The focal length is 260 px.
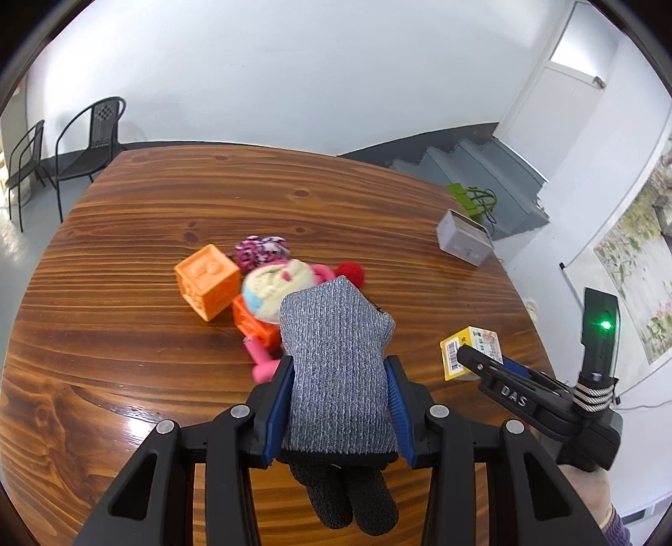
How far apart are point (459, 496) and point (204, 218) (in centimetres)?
43.5

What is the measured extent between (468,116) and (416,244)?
1.770 meters

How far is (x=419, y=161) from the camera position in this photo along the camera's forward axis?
5.808ft

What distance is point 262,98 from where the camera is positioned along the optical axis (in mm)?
1282

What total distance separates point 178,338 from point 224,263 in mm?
100

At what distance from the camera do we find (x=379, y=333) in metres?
0.119

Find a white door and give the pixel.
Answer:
[563,76]

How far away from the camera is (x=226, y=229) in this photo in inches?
14.15

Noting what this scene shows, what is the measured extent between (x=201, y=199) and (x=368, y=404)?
1.431 ft

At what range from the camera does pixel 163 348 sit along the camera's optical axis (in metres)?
0.232

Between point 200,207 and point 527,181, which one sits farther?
point 527,181

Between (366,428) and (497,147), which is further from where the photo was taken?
(497,147)

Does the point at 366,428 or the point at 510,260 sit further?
the point at 510,260

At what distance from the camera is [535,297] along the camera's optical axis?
118.5cm

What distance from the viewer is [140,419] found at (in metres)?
0.179

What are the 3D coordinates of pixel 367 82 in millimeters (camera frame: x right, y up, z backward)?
(178, 1384, -1258)

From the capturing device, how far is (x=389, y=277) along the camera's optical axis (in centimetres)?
39.8

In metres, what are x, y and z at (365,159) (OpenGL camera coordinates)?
(0.190, 1.017, -1.754)
